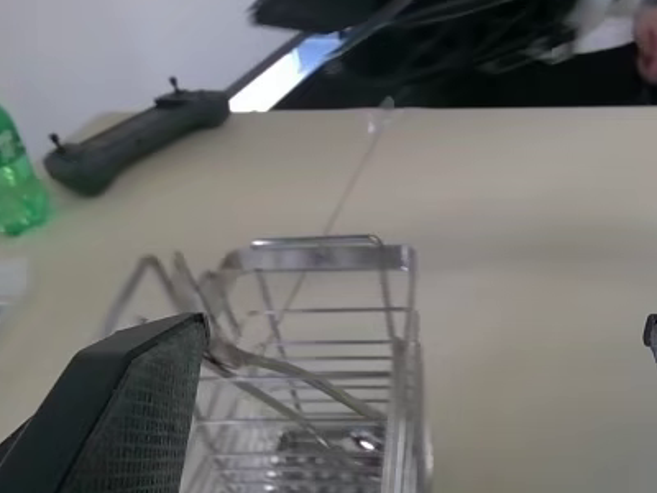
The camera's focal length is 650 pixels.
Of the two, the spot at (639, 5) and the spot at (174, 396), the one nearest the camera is the spot at (174, 396).
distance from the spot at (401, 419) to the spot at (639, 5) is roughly 17 centimetres
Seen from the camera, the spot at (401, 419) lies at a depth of 20 centimetres.
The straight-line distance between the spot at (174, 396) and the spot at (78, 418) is 2 centimetres.
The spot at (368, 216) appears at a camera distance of 58 centimetres.
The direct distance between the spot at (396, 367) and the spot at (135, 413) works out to 16 centimetres.
